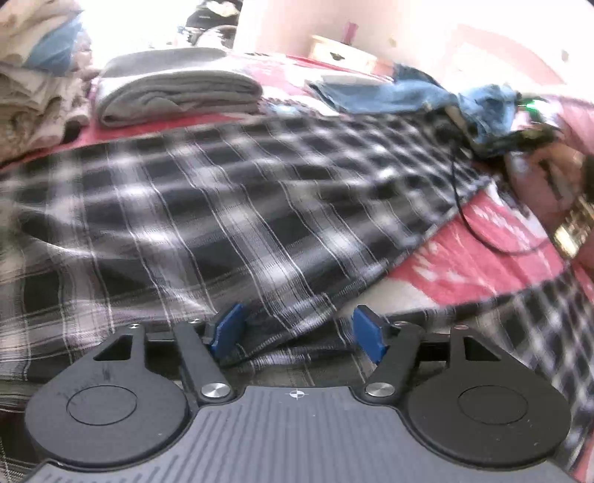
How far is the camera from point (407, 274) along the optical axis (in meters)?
0.20

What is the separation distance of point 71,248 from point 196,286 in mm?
82

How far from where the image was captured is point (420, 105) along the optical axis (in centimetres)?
49.0

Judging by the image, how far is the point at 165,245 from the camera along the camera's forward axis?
5.94 inches

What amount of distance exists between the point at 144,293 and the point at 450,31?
167.3 cm

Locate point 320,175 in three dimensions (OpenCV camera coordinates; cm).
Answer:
(1.9, -6.2, 24.3)

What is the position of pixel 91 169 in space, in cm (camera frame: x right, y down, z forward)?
(-17.2, -6.3, 17.9)

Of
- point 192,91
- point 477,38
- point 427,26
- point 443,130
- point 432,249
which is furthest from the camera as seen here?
point 427,26

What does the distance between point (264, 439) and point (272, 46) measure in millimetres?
1754

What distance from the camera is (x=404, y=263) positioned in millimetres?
206

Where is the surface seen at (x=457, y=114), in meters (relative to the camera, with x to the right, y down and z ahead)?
(0.333, -0.276, 0.475)

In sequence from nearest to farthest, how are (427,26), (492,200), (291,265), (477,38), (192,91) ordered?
(291,265)
(192,91)
(492,200)
(477,38)
(427,26)

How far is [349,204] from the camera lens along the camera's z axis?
22.7 centimetres

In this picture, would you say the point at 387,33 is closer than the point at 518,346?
No

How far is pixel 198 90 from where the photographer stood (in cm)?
28.8

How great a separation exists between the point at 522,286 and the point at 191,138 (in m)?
0.37

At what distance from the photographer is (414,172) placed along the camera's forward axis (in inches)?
12.06

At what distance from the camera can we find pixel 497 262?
0.24 m

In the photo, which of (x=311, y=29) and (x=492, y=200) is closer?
(x=492, y=200)

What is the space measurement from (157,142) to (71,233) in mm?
134

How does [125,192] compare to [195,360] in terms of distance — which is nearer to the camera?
[195,360]

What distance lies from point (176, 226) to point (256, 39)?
5.254ft

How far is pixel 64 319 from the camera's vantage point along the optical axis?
100 mm
